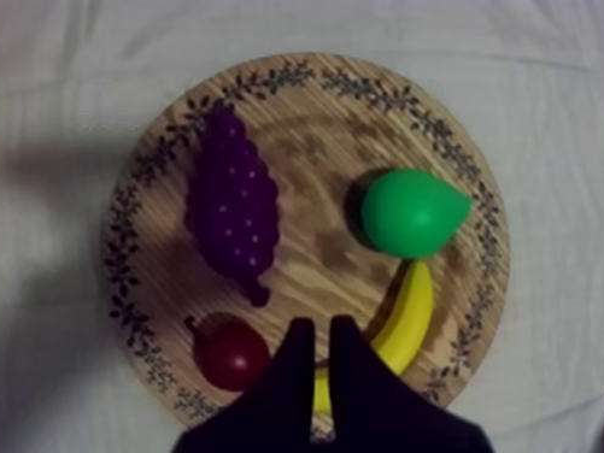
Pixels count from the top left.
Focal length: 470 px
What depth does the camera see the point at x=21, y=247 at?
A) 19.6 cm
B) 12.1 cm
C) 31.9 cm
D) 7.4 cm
C)
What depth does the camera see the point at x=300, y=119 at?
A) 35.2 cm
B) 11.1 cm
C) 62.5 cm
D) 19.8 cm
A)
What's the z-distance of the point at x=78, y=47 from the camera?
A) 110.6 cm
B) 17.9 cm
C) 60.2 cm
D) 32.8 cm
D)
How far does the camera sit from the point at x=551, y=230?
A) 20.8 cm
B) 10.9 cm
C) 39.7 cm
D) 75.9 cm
C)
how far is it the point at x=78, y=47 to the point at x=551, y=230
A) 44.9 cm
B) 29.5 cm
A)
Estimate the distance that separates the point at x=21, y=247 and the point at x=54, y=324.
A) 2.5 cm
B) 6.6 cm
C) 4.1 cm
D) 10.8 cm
B)
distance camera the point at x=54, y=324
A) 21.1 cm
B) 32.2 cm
B)
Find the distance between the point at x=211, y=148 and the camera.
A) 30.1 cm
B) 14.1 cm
A)
